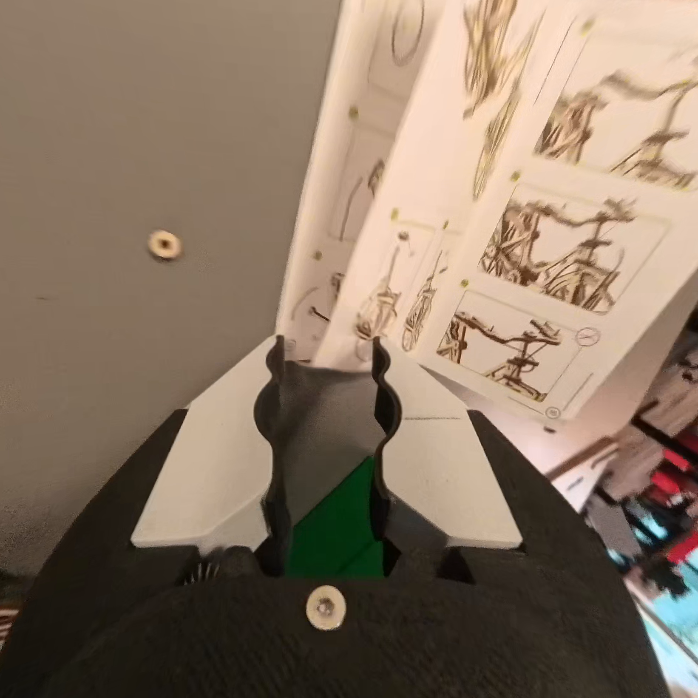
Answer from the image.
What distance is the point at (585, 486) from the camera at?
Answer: 57.4cm.
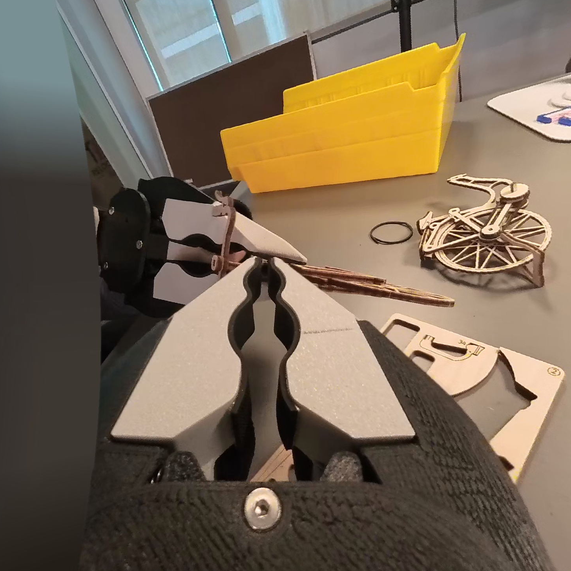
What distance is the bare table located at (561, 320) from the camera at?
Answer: 19.1cm.
